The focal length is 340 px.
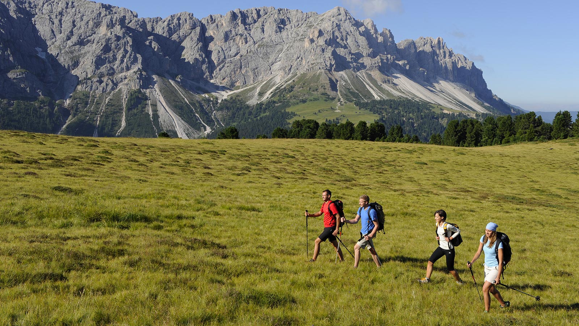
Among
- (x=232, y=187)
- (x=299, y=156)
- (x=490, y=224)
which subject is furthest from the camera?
(x=299, y=156)

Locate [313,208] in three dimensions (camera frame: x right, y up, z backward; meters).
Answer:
(1.87, -3.57, -26.45)

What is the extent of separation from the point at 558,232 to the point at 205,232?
83.8 ft

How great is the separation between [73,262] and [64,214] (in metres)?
7.22

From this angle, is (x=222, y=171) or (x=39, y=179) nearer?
(x=39, y=179)

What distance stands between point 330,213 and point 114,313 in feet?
28.5

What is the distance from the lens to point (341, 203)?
559 inches

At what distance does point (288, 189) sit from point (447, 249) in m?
22.0

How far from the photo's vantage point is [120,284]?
9.86 meters

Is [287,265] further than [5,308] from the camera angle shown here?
Yes

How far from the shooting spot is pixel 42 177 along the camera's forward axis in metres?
25.5

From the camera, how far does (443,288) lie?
1245 centimetres

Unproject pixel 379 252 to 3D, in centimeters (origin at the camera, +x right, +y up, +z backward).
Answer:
(455, -451, -1692)

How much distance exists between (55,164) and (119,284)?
28.0 metres

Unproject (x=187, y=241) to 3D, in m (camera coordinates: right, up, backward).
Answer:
(-4.51, -3.49, -14.88)

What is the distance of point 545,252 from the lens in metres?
19.6

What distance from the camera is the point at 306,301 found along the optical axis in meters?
10.1

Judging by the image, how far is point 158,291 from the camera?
9.61m

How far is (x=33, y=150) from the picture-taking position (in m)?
38.7

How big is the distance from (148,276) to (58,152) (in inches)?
1480

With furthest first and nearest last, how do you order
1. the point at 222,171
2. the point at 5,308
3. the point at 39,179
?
1. the point at 222,171
2. the point at 39,179
3. the point at 5,308

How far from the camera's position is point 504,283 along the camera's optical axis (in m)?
13.9

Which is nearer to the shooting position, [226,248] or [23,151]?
[226,248]
